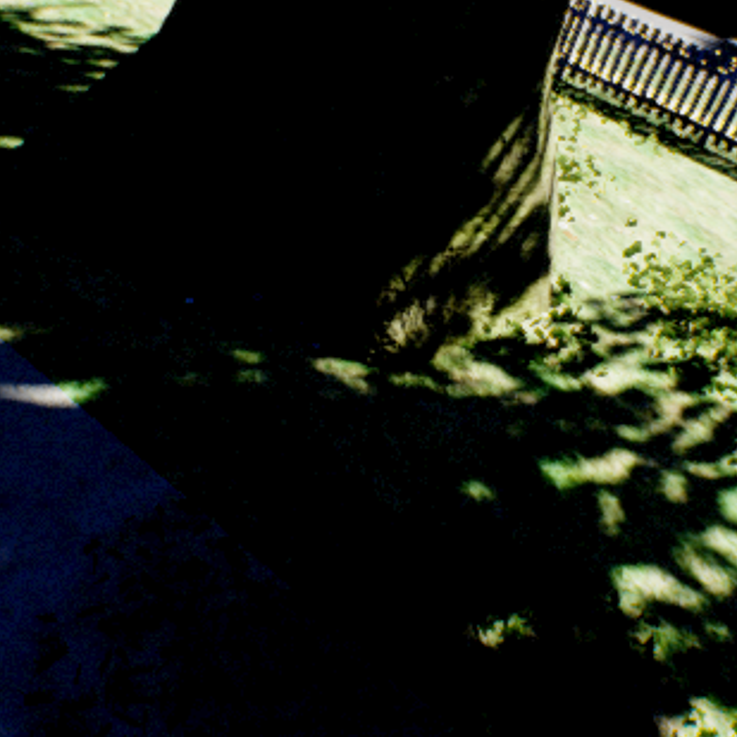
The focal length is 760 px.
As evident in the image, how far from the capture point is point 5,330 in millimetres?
4531

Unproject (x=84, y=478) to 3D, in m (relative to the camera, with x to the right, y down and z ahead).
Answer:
(-1.36, 0.48, 3.95)

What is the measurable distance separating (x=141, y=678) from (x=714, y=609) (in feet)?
9.71

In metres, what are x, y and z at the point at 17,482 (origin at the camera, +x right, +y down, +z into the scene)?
(-1.62, 0.48, 3.84)

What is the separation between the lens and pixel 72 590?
11.6 feet

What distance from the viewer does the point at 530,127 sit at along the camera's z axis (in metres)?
4.87

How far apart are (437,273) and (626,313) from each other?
2295mm

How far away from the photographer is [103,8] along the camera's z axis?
28.5 feet

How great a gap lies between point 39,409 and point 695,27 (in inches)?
832

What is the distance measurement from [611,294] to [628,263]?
2.48ft

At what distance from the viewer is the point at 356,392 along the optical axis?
16.1 ft

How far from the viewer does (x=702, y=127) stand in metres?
10.8

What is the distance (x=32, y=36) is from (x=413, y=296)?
5.39 m

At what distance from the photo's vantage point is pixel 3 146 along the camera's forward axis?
593 cm

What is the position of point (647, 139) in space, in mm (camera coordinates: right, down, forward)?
(4054, -3349, 10382)

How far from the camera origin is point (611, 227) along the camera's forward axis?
7.77m

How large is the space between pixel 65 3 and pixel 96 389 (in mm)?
6307

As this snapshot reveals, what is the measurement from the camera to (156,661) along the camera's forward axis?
134 inches
